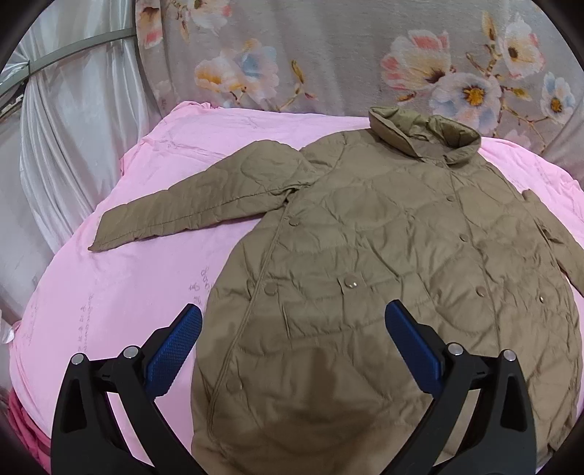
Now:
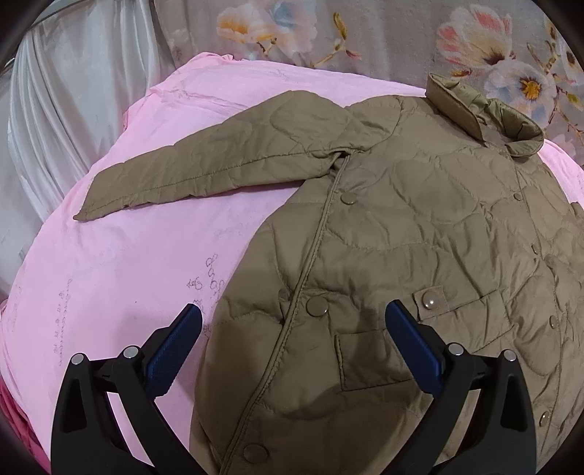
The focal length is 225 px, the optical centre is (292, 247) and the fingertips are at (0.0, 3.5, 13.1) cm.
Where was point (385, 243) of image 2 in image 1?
[317, 247]
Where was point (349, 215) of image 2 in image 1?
[293, 232]
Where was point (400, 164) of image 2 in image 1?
[337, 191]
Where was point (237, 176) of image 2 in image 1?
[219, 213]
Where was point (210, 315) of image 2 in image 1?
[205, 305]
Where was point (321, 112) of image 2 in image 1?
[278, 158]
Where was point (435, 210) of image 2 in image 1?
[358, 221]
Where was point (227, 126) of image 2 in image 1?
[209, 174]
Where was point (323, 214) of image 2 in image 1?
[276, 234]
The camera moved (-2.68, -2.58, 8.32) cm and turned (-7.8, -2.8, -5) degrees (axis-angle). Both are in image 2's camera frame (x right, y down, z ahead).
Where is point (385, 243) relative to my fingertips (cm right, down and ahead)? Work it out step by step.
In image 1: (317, 247)
Lens distortion: too large to triangulate
Estimated depth ~ 14.8 cm
Right of the camera ~ 6.5 cm
Down from the camera ~ -0.2 cm
From the fingertips = (right, down, depth) - fingertips = (6.5, -0.2, 14.8) - (0.0, 3.5, 13.1) = (6.5, -3.7, 1.7) cm
Would the fingertips close on that exact spot? no
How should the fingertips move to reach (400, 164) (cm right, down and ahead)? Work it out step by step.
In image 1: (337, 191)
Lens distortion: too large to triangulate
Estimated depth ~ 19.2 cm
Right of the camera ~ 10.6 cm
Down from the camera ~ -8.1 cm
From the fingertips = (right, down, depth) - fingertips = (10.6, -8.1, 19.2) - (0.0, 3.5, 13.1) = (10.6, -11.6, 6.1) cm
Would the fingertips close on that exact spot? no
